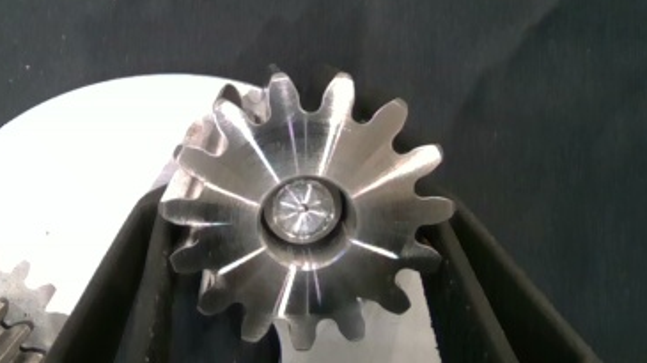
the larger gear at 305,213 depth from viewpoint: 10.3 centimeters.
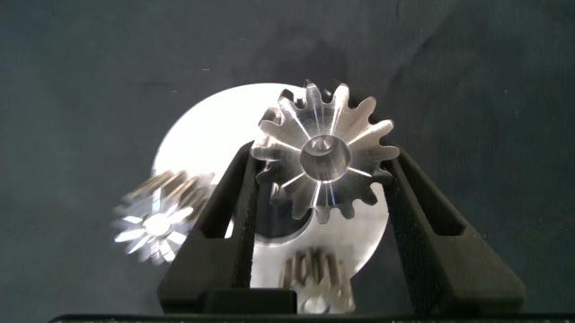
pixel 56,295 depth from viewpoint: 19.9 centimeters.
